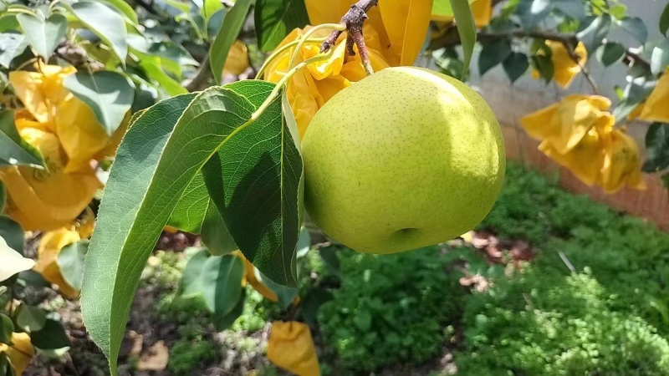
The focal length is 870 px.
closer one? the green leaf @ 261,184 / the sunlit leaf @ 156,194
Looking at the green leaf @ 261,184 and the sunlit leaf @ 156,194, what sits nearer the lens is the sunlit leaf.
what is distance between the crumpled yellow paper @ 587,141 and pixel 407,205
Use centimeters. No need to be exact.
Taking depth into account, the crumpled yellow paper @ 587,141 and pixel 407,205 are 62 cm apart.
How far does the camera sit from the pear @ 402,162 in centimeters? No need to be exact.
The z-distance from the camera to the pear @ 402,162 is 35 cm.
Of the two, the crumpled yellow paper @ 587,141 and pixel 127,193, which one is farther back?
Comparing how far the crumpled yellow paper @ 587,141 and pixel 127,193 are from the camera, the farther is the crumpled yellow paper @ 587,141.
Is it more than 20 cm from the camera to pixel 407,205?
yes
